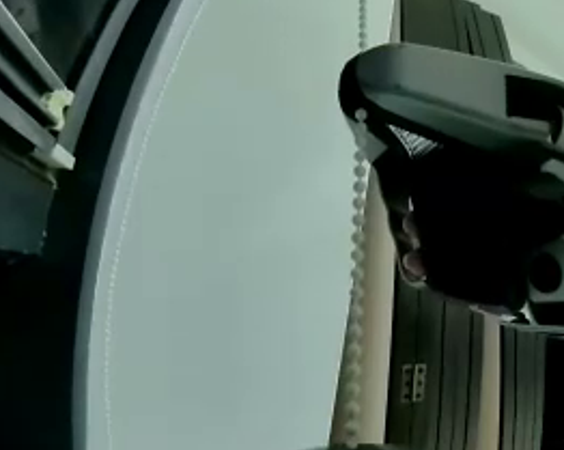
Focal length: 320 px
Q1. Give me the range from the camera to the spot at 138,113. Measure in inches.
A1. 12.6 in

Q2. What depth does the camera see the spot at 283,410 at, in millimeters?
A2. 276 mm

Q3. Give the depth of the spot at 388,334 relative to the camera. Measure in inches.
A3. 14.5 in

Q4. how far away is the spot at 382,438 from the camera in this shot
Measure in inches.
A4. 13.2 in

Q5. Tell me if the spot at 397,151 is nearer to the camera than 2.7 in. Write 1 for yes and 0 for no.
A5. 0

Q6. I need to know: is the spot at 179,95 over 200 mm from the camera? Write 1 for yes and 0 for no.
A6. 1

